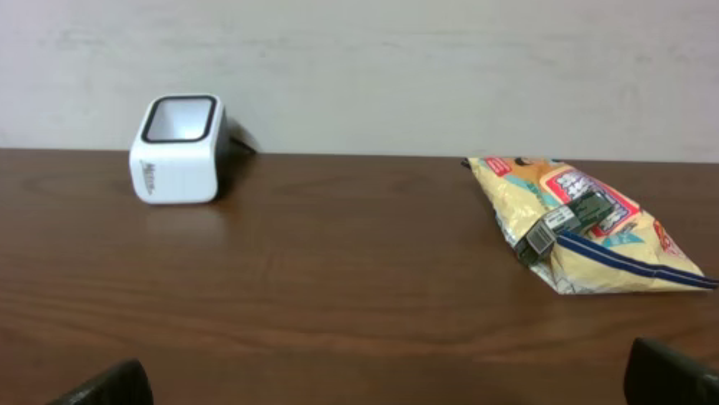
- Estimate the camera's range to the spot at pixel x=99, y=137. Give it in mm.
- Roughly 640 millimeters.
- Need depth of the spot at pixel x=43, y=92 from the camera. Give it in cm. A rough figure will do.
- Looks like 62 centimeters.
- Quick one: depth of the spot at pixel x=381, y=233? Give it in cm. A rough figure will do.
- The camera is 45 centimeters from the spot at pixel x=381, y=233.
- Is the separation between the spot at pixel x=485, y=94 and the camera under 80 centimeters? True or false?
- True.
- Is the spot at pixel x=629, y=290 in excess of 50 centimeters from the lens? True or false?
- False.
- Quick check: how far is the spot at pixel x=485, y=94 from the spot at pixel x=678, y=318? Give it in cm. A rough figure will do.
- Around 33 centimeters, point to point.
